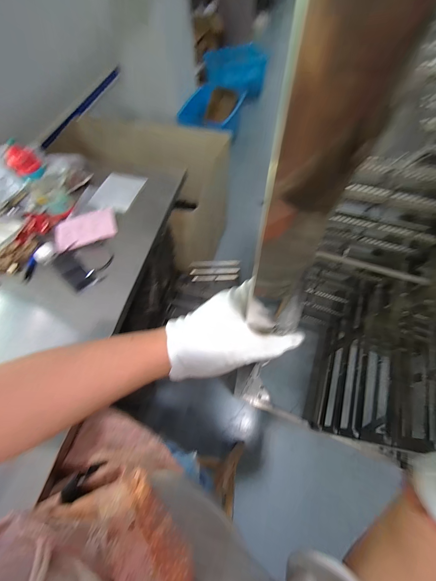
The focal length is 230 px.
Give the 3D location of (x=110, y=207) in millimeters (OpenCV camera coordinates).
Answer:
(-351, -271, 743)

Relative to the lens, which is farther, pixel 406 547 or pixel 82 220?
pixel 82 220

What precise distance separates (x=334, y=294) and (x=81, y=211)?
47.29 inches

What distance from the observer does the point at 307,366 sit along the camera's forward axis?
1246 mm

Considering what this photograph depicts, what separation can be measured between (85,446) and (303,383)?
105.7 cm

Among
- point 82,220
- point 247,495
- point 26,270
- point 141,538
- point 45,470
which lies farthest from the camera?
point 247,495

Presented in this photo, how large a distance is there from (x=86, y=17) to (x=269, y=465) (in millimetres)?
2603

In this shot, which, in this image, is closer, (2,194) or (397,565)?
(397,565)

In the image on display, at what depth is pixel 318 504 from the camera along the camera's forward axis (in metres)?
1.006

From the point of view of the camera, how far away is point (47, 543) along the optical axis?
7.13 inches

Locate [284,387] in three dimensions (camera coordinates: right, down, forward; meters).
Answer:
(0.365, 0.529, 1.241)

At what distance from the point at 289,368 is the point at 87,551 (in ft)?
3.944

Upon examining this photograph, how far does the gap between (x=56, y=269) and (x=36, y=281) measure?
0.226 ft

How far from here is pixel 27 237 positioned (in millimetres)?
700

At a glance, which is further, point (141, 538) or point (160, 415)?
point (160, 415)

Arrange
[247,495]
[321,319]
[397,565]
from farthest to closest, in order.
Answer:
[321,319] → [247,495] → [397,565]

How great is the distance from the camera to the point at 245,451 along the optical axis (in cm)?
111.4

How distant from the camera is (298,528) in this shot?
0.987 m

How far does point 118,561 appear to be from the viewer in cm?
18.7

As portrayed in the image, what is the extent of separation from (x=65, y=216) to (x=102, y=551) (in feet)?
2.662

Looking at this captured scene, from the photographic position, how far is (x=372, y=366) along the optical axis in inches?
28.70

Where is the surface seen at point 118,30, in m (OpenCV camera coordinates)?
(-0.644, -1.686, 1.473)

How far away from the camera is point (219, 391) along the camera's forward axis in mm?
1203
